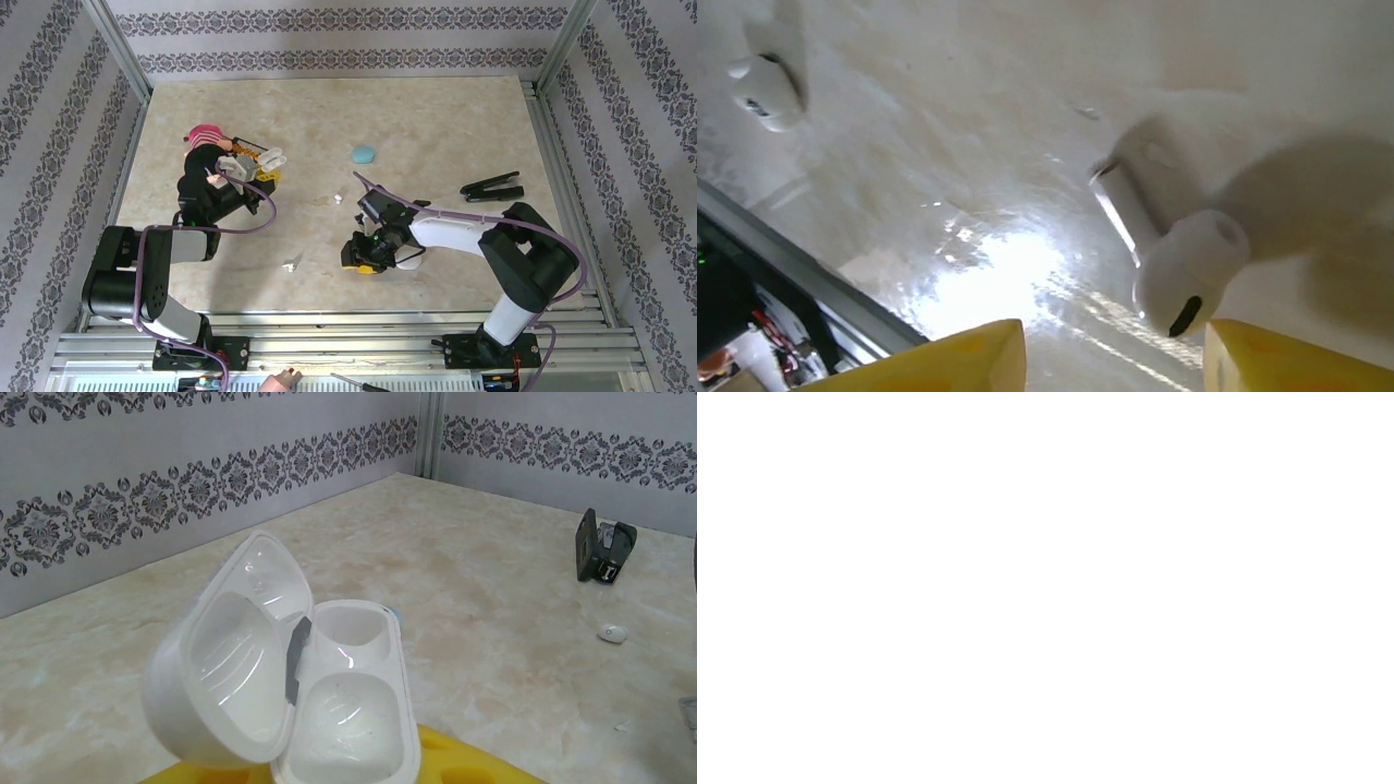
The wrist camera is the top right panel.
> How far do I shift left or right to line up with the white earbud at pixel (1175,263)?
10mm to the right
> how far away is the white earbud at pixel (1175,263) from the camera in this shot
Approx. 82mm
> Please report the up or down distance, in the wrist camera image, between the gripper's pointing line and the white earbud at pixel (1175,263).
20mm up
